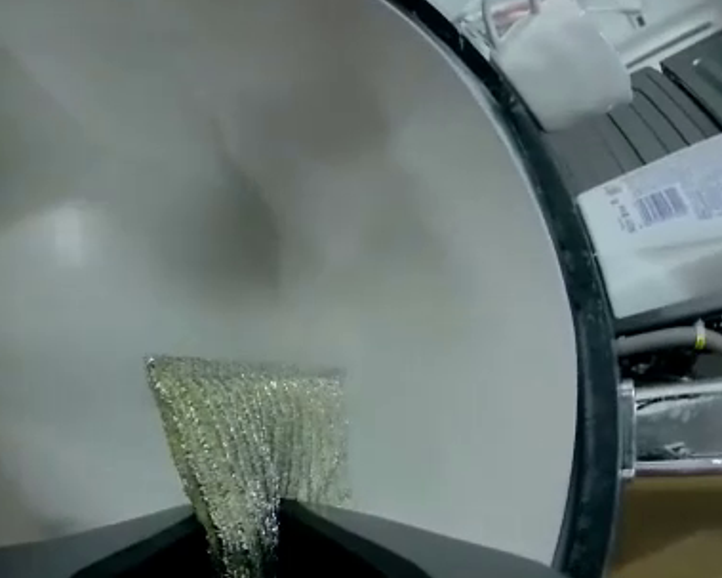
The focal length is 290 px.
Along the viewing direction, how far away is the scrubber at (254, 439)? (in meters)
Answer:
0.086
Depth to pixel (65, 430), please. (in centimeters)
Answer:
5.1
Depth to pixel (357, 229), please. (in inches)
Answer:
5.2
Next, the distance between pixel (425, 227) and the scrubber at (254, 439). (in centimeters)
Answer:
11.0
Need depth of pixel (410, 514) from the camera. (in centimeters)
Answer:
9.7
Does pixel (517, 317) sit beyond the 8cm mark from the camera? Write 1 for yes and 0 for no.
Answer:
1
